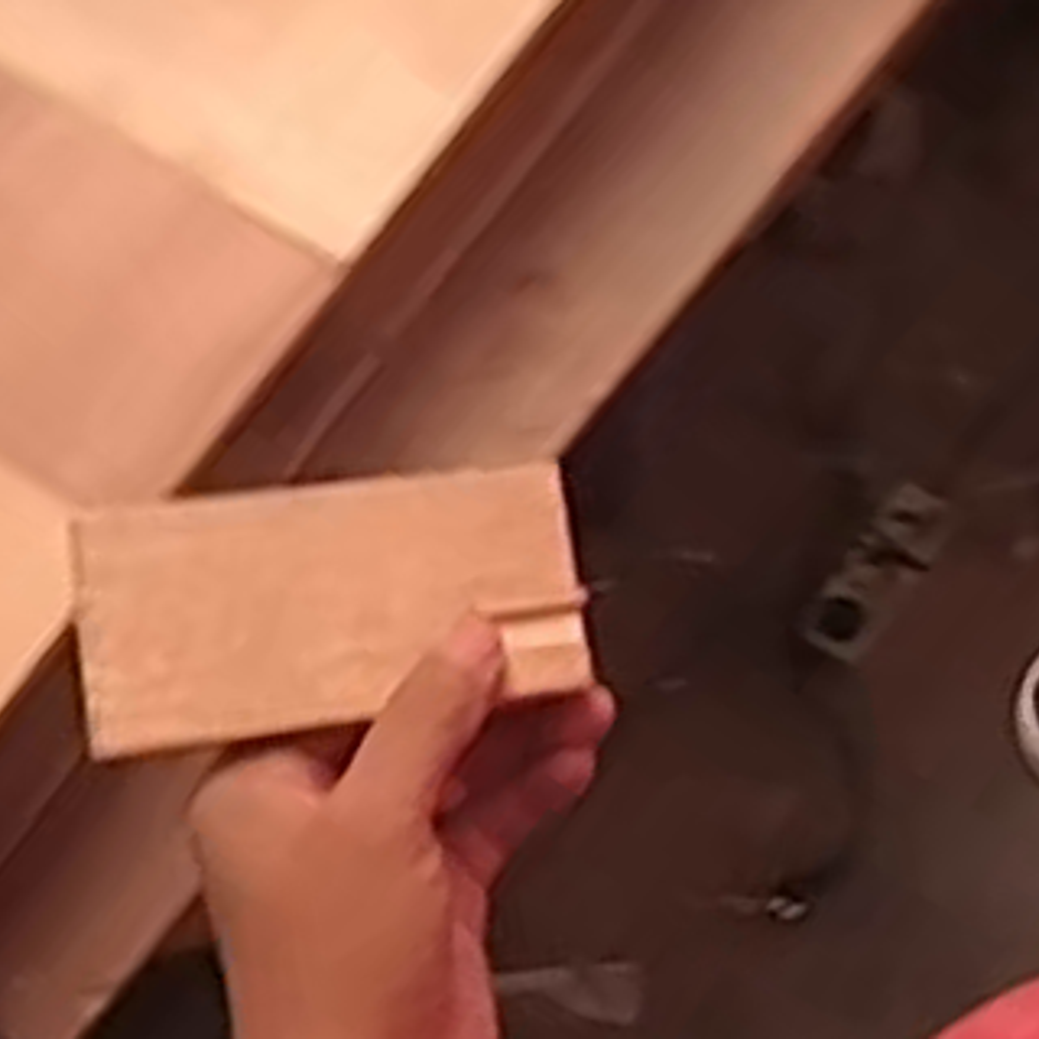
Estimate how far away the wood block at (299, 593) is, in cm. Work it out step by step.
Edges: (77, 639), (580, 580)
Real size ≈ 13.2 cm
Size in the image = √((580 − 77)² + (639 − 580)²) = 506 px
Focal length ≈ 1980 px
Distance = focal length × real size / size in the image = 1980 × 13.2 / 506 = 51.7 cm
